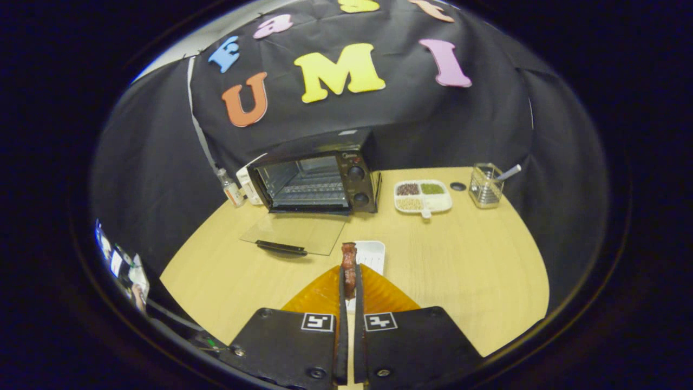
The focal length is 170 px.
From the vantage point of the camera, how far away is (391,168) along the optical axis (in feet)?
2.45

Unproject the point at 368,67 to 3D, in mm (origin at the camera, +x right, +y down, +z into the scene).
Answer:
(71, -603, 506)

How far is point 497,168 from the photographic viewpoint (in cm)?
33.5

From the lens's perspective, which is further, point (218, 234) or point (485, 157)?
point (485, 157)

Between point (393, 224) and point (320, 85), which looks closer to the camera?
point (393, 224)

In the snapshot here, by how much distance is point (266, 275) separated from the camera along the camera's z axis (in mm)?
333

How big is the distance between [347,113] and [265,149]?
46.2 cm

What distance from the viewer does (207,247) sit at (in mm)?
441

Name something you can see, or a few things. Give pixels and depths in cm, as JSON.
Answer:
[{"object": "small dark disc", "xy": [458, 186], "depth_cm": 47.6}, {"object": "small white plate", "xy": [372, 254], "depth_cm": 32.9}, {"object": "little bottle", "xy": [231, 188], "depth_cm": 59.8}, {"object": "black toaster oven", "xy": [319, 179], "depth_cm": 60.3}, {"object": "white divided dish", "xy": [423, 196], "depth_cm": 45.8}, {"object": "wooden table", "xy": [465, 271], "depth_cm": 25.0}]

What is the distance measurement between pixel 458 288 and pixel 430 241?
145mm

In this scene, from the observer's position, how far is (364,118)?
25.26 inches

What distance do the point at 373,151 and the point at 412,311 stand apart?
48.3 centimetres

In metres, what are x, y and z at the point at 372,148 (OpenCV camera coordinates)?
(0.059, -0.159, 0.474)

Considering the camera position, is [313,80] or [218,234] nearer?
[218,234]

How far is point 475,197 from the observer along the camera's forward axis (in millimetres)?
394

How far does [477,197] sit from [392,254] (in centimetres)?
29.5

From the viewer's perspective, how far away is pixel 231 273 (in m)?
0.34

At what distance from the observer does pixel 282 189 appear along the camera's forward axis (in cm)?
56.0
